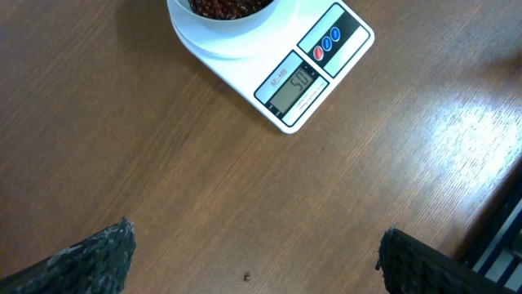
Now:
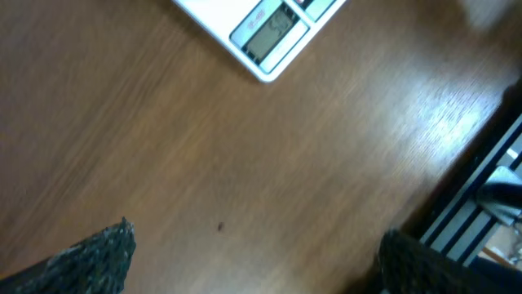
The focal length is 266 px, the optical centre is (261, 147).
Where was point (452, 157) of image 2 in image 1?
[480, 203]
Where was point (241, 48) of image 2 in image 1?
[265, 104]
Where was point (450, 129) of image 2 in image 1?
[475, 175]
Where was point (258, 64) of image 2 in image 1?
[280, 118]
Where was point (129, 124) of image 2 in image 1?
[159, 175]
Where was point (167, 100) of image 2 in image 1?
[195, 152]
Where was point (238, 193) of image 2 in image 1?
[263, 241]
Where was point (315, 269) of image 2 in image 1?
out of view
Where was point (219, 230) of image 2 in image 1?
[245, 280]
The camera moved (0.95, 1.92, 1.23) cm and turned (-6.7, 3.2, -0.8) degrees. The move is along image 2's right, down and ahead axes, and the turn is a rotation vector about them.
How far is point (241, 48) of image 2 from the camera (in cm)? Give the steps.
Match in image 1: (265, 104)
Lens distortion: small
Without the rotation = (265, 104) rotated by (6.7, -3.2, 0.8) degrees = (251, 71)
Disparity in y = 71 − 48 = 23 px
Pixels from centre = 71 − 147 = -76 px
Depth = (focal length × move down − pixels from centre × move ahead) / disparity = (266 × 1.92 − (-76) × 1.23) / 23 = (510.72 − (-93.48)) / 23 = 604.2 / 23 = 26.3 cm
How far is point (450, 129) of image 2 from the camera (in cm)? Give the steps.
Match in image 1: (475, 175)
Lens distortion: small
Without the rotation = (475, 175) rotated by (6.7, -3.2, 0.8) degrees = (450, 146)
Disparity in y = 146 − 129 = 17 px
Pixels from centre = 146 − 147 = -1 px
Depth = (focal length × move down − pixels from centre × move ahead) / disparity = (266 × 1.92 − (-1) × 1.23) / 17 = (510.72 − (-1.23)) / 17 = 511.95 / 17 = 30.1 cm
